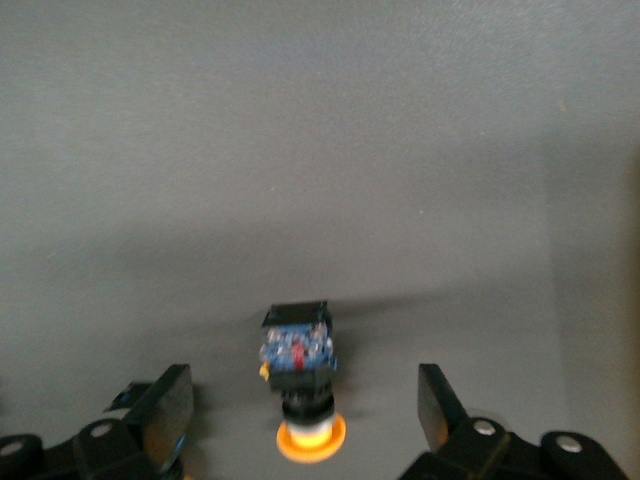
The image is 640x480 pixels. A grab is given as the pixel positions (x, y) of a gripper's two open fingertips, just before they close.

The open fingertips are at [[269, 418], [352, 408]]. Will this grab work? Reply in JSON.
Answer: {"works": true}

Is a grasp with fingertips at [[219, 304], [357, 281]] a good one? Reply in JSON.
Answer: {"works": false, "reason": "slips"}

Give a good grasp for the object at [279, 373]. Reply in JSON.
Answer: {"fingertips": [[253, 373], [358, 364]]}

